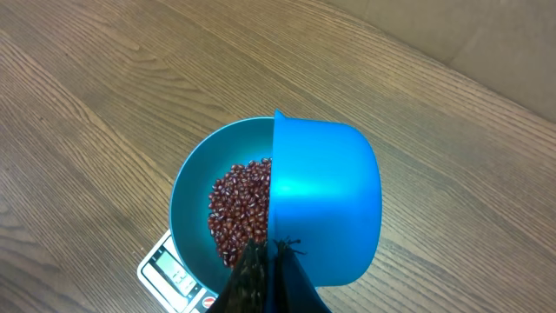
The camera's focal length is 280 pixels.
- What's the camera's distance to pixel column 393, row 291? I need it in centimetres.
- 31.3 centimetres
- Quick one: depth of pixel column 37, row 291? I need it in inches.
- 13.1 inches
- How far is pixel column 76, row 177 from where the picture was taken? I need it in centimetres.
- 38.0 centimetres
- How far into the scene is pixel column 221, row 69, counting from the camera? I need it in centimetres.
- 43.1 centimetres
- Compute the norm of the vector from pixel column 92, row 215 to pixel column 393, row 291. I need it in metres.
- 0.378 metres
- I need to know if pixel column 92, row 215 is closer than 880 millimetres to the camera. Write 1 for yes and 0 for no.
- 1
